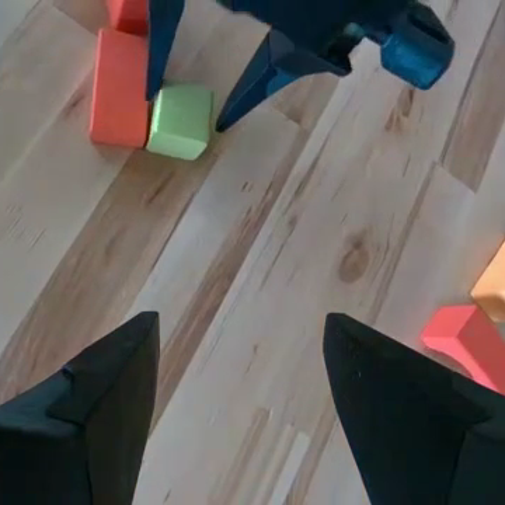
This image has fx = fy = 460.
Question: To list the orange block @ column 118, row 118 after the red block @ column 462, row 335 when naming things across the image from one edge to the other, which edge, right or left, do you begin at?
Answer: right

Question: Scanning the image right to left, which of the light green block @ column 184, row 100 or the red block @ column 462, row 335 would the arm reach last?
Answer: the light green block

